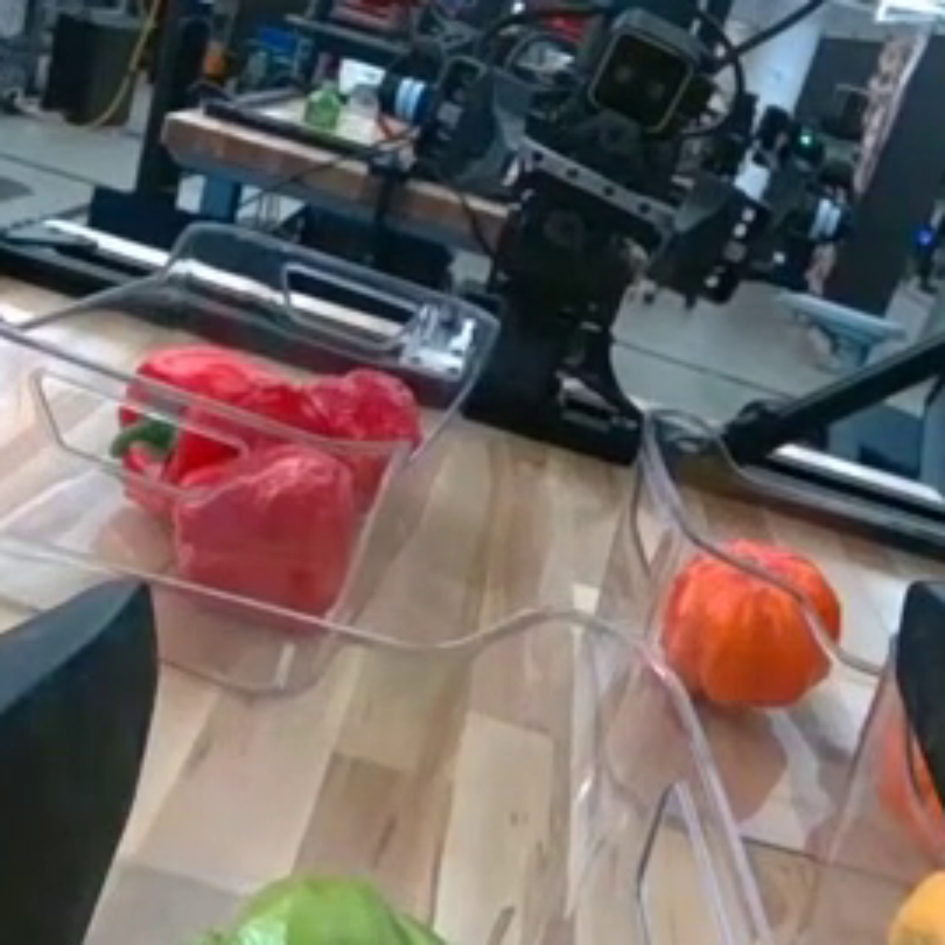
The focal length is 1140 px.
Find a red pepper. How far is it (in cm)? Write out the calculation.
Position in the image: (264, 516)
Edges: (184, 498), (353, 543)
Size in pixels = sqrt((353 - 184)^2 + (543 - 498)^2) = 175 px
Real size: about 6.7 cm
Distance = focal length * real size / size in pixels = 1140 * 6.7 / 175 = 43.6 cm
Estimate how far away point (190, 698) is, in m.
0.39
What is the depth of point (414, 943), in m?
0.25
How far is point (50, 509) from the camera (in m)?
0.48
